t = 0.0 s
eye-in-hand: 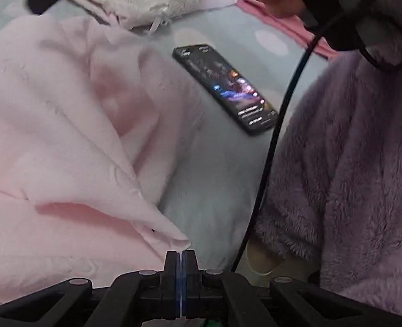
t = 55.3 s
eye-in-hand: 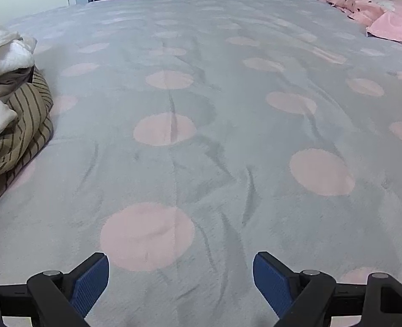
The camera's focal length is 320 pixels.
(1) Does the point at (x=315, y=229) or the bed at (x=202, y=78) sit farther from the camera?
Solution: the bed at (x=202, y=78)
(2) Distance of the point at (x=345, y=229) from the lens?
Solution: 23.8 centimeters
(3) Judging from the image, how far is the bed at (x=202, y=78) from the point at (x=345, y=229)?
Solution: 32.2 centimeters
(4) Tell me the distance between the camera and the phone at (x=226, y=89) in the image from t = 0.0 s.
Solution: 38.3 centimeters
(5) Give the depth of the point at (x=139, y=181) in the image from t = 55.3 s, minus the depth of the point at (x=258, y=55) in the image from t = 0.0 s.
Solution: -20.2 centimeters
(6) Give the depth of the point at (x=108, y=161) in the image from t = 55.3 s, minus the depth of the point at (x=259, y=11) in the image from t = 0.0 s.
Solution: -30.4 centimeters
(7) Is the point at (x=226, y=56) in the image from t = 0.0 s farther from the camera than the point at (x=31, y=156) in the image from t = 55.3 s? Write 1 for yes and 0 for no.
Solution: 1
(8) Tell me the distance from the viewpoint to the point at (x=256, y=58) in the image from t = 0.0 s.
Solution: 47.7 centimeters
